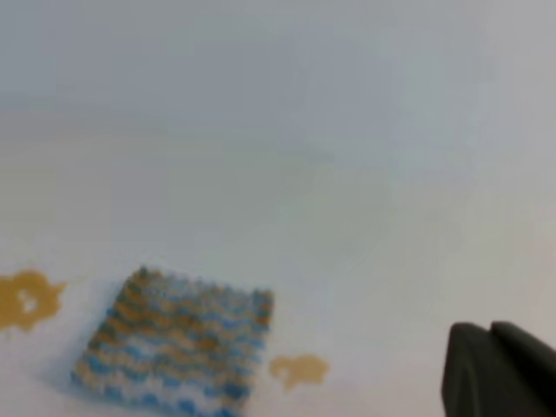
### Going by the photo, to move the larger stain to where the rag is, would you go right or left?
right

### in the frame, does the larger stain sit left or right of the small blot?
left

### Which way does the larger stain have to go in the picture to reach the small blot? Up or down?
down

